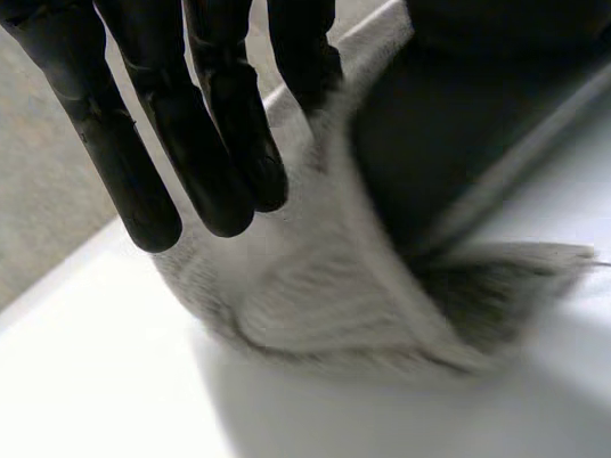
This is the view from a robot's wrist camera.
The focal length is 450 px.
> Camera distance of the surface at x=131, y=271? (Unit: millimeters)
The surface at x=131, y=271 sits about 438 mm away.
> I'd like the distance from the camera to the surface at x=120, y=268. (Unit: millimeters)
It's 463 mm away.
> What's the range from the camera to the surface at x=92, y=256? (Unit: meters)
Its depth is about 0.534 m.
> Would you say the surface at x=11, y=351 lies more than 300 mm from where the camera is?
Yes.
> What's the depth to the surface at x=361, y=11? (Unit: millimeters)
Roughly 716 mm.
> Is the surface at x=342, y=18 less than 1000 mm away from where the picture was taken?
Yes.
